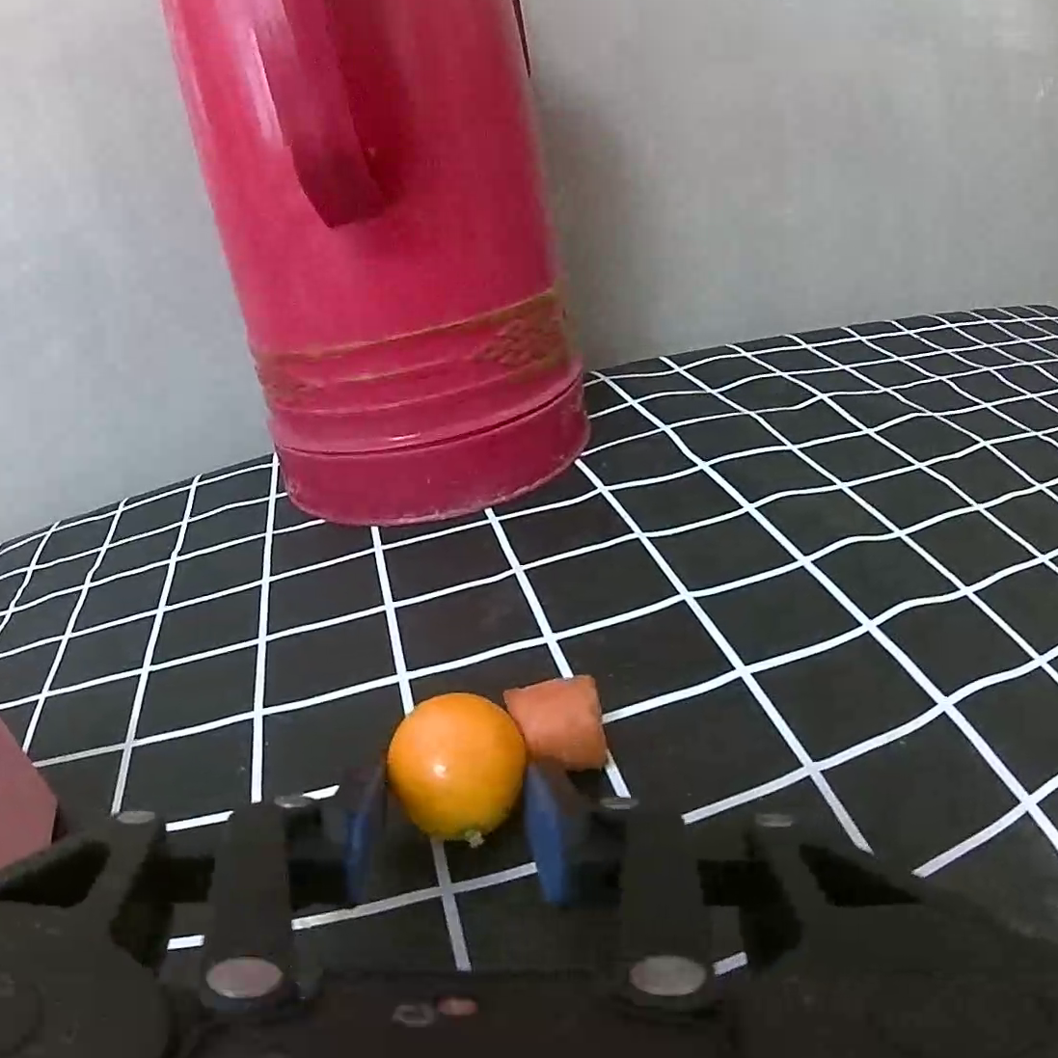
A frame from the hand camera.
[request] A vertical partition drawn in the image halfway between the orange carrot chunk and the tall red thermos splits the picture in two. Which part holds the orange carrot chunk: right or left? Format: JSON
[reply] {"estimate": "right"}
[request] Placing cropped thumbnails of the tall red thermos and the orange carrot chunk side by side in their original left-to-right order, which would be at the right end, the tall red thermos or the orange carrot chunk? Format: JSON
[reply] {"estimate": "the orange carrot chunk"}
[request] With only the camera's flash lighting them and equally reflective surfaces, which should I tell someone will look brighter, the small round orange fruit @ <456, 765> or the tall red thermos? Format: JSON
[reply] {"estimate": "the small round orange fruit"}
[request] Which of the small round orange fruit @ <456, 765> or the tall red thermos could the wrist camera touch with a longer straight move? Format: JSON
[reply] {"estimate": "the tall red thermos"}
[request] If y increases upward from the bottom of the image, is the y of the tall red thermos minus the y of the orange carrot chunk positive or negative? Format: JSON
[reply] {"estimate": "positive"}
